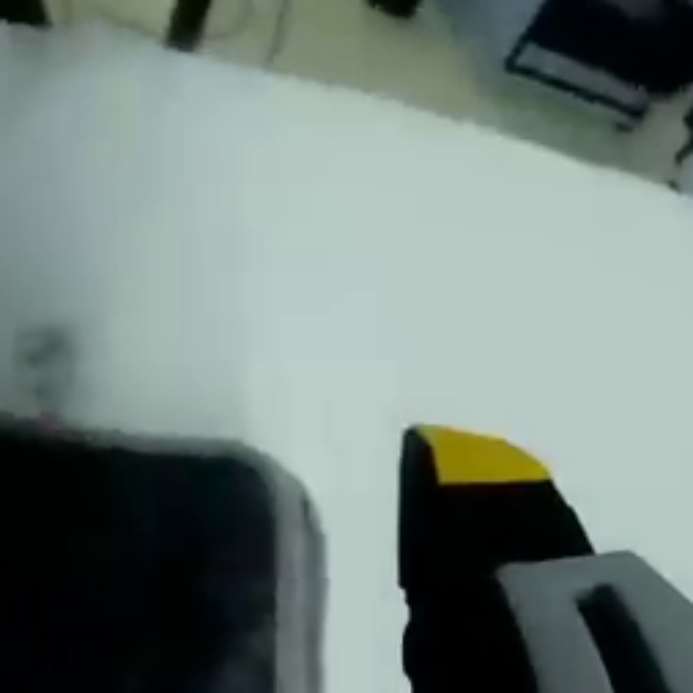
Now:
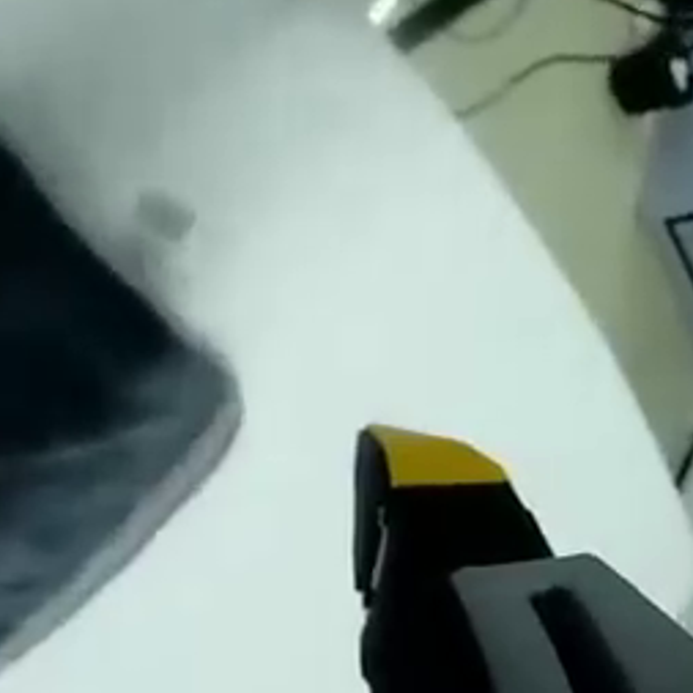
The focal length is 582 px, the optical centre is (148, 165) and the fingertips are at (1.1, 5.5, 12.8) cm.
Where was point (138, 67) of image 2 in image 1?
out of view
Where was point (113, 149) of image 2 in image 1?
out of view
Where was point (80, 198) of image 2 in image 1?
out of view
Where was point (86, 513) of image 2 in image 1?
out of view
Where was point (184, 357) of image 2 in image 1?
[171, 471]
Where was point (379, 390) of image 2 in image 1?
[398, 352]
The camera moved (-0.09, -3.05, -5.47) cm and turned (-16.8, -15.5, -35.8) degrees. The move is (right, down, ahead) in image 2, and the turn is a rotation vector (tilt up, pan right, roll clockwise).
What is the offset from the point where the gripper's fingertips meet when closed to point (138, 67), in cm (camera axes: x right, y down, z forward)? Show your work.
Match in image 1: out of view, so can't triangulate
Depth ~ 29.2 cm
Right of the camera = (x - centre x) * depth / focal length = (138 - 148) * 29.2 / 582 = -0.5 cm
Down from the camera = (y - centre y) * depth / focal length = (67 - 165) * 29.2 / 582 = -4.9 cm
From the fingertips = (right, down, depth) - fingertips = (-0.5, -4.9, 29.2) - (1.1, 5.5, 12.8) = (-1.6, -10.4, 16.4) cm
Between the fingers? no
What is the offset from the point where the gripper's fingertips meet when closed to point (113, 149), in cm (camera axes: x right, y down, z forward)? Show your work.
Match in image 1: out of view, so can't triangulate
Depth ~ 28.0 cm
Right of the camera = (x - centre x) * depth / focal length = (113 - 148) * 28.0 / 582 = -1.7 cm
Down from the camera = (y - centre y) * depth / focal length = (149 - 165) * 28.0 / 582 = -0.8 cm
From the fingertips = (right, down, depth) - fingertips = (-1.7, -0.8, 28.0) - (1.1, 5.5, 12.8) = (-2.8, -6.3, 15.2) cm
Between the fingers? no
